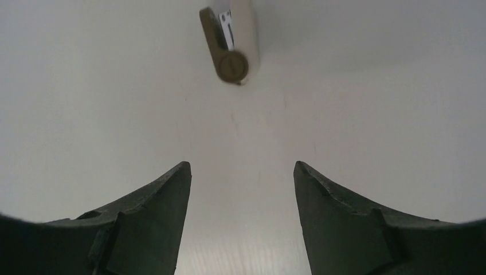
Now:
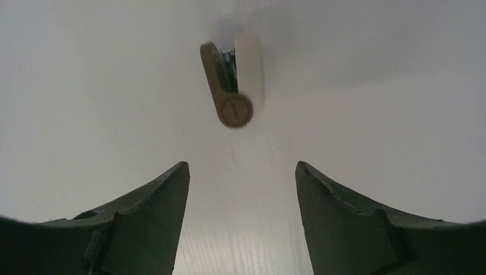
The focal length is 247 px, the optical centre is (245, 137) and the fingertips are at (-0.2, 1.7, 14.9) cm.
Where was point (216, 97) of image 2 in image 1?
[214, 54]
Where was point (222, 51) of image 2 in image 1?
[219, 14]
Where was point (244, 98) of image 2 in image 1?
[240, 55]
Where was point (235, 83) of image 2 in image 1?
[232, 41]
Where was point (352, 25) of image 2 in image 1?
out of view
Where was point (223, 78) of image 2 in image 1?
[221, 38]
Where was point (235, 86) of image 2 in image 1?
[232, 44]
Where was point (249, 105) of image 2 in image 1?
[244, 61]
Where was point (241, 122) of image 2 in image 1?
[238, 77]
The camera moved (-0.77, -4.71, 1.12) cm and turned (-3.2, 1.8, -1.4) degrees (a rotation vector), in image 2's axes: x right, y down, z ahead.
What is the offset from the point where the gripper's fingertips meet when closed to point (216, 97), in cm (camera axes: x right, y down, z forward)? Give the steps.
In image 1: (214, 54)
Lens distortion: small
With the camera's turn undone = (214, 54) rotated by (3.2, -1.8, 1.4) degrees = (208, 37)
Parallax in y = 37 - 97 = -60 px
Pixels from centre = 37 - 137 = -100 px
Depth = (focal length * move down - pixels from centre * move ahead) / parallax = (247 * (-4.71) - (-100) * 1.12) / (-60) = (-1163.37 - (-112)) / (-60) = -1051.37 / (-60) = 17.5 cm
Right of the camera = (x - centre x) * depth / focal length = (216 - 245) * 17.5 / 247 = -2.1 cm
Down from the camera = (y - centre y) * depth / focal length = (97 - 137) * 17.5 / 247 = -2.8 cm
Offset = (right, down, depth) - fingertips = (-2.1, -2.8, 17.5) - (-0.2, 1.7, 14.9) = (-1.9, -4.5, 2.6) cm
Between the fingers? no
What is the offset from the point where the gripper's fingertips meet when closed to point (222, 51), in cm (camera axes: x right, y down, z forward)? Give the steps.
In image 1: (219, 14)
Lens distortion: small
With the camera's turn undone = (219, 14) rotated by (3.2, -1.8, 1.4) degrees = (214, -5)
Parallax in y = -5 - 51 = -56 px
Pixels from centre = -5 - 137 = -142 px
Depth = (focal length * move down - pixels from centre * move ahead) / parallax = (247 * (-4.71) - (-142) * 1.12) / (-56) = (-1163.37 - (-159.04)) / (-56) = -1004.33 / (-56) = 17.9 cm
Right of the camera = (x - centre x) * depth / focal length = (222 - 245) * 17.9 / 247 = -1.7 cm
Down from the camera = (y - centre y) * depth / focal length = (51 - 137) * 17.9 / 247 = -6.2 cm
Offset = (right, down, depth) - fingertips = (-1.7, -6.2, 17.9) - (-0.2, 1.7, 14.9) = (-1.5, -7.9, 3.0) cm
Between the fingers? no
